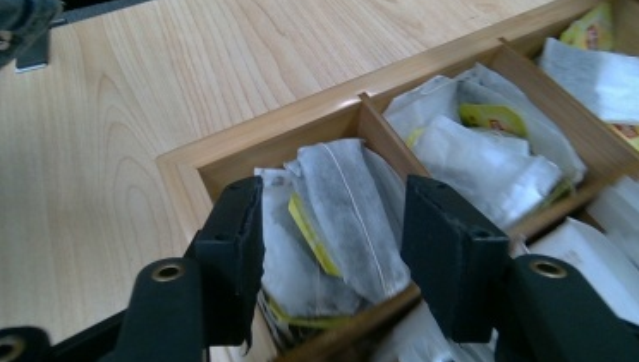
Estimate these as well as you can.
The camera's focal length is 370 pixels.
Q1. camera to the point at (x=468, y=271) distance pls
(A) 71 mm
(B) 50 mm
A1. A

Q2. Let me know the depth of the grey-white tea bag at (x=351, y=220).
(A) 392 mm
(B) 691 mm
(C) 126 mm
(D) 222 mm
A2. C

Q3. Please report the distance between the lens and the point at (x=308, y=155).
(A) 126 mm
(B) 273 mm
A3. A

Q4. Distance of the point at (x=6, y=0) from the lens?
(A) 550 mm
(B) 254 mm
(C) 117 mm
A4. C

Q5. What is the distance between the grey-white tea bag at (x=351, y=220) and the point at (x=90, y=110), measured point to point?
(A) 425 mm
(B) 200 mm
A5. B

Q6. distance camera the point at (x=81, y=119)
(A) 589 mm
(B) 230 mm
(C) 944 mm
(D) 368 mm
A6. B

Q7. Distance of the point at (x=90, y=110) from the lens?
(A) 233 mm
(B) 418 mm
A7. A

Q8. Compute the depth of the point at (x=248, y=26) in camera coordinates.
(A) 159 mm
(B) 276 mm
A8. B

